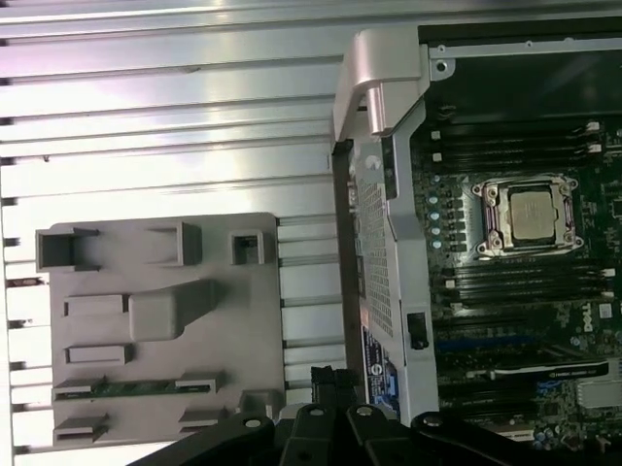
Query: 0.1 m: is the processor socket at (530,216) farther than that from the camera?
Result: yes
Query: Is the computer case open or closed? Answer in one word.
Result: Open
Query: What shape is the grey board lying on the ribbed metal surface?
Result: It is roughly rectangular, with several raised holders on it.
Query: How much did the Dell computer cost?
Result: Can't tell from the photo.
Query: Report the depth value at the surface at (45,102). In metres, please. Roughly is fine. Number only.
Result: 0.38
